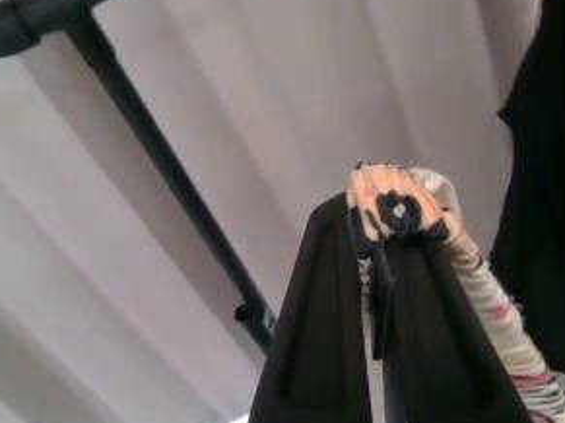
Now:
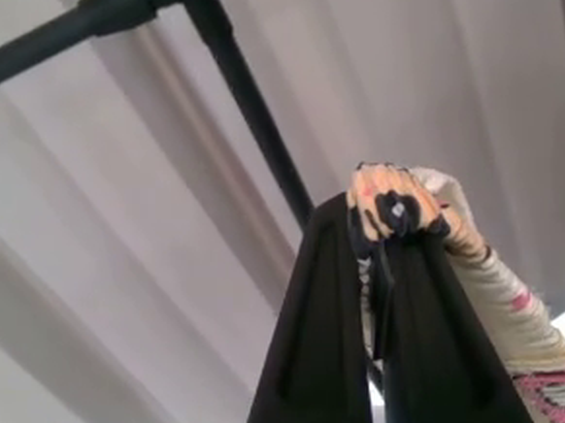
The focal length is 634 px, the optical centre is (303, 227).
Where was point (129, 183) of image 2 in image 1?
[62, 190]
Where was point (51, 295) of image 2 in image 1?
out of view
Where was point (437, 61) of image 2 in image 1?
[360, 73]
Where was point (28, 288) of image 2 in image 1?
out of view
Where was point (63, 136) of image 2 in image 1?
out of view
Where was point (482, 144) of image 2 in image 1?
[409, 152]
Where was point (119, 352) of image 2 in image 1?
[61, 355]
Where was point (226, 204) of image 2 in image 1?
[162, 210]
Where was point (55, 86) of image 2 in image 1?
out of view
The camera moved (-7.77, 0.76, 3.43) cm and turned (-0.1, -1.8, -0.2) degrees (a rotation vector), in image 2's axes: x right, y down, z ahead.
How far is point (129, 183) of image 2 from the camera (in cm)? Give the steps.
Same point in image 1: (62, 190)
Lens distortion: small
With the camera's turn undone = (62, 190) rotated by (0.1, 1.8, 0.2) degrees = (85, 189)
Disparity in x = 85 - 129 = -44 px
Pixels from centre = 85 - 303 = -218 px
Depth = (focal length × move right - pixels from centre × move ahead) / disparity = (634 × (-7.77) - (-218) × 3.43) / (-44) = (-4926.18 - (-747.74)) / (-44) = -4178.44 / (-44) = 95.0 cm
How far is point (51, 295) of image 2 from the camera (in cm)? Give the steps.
Same point in image 1: out of view, so can't triangulate
Estimated depth ≈ 104.5 cm
